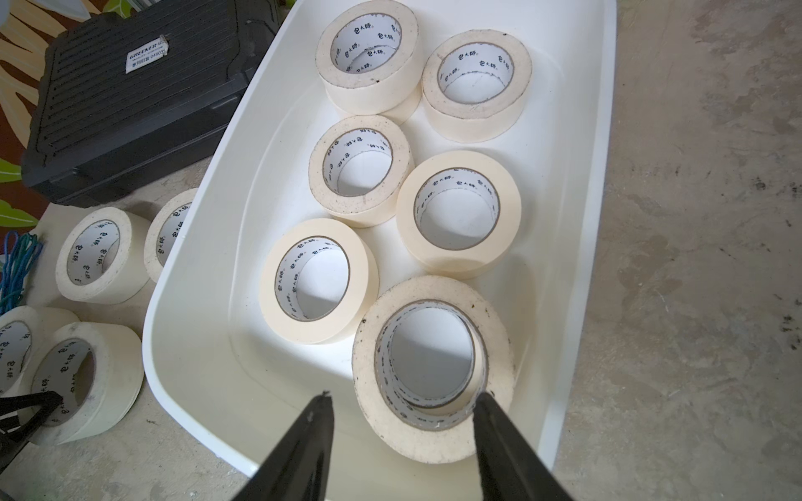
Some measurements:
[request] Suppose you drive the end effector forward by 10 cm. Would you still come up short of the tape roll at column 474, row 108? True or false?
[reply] true
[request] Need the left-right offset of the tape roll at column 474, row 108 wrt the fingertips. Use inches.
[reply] right 3 in
